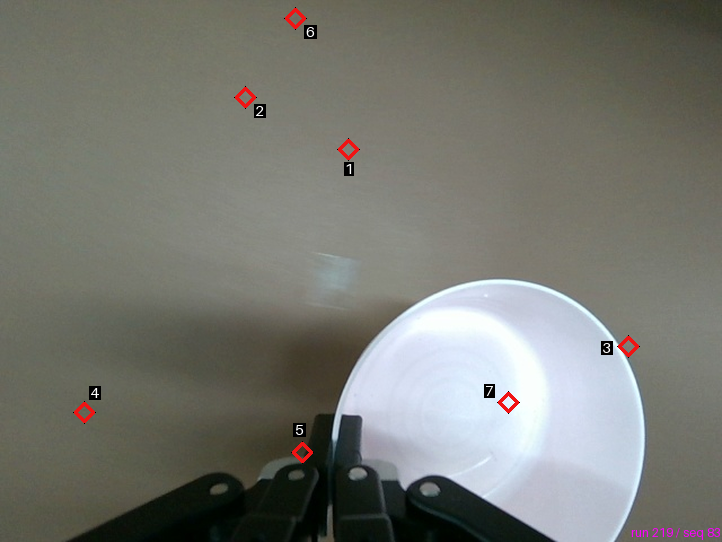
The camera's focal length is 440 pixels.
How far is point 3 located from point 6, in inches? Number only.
10.5
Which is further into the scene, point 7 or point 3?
point 3
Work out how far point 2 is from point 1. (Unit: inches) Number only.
2.4
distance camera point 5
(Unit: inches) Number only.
9.5
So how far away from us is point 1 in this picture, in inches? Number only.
9.4
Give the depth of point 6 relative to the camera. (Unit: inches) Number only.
9.2
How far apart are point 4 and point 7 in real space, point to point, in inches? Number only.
8.4
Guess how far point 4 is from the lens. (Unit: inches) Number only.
8.9
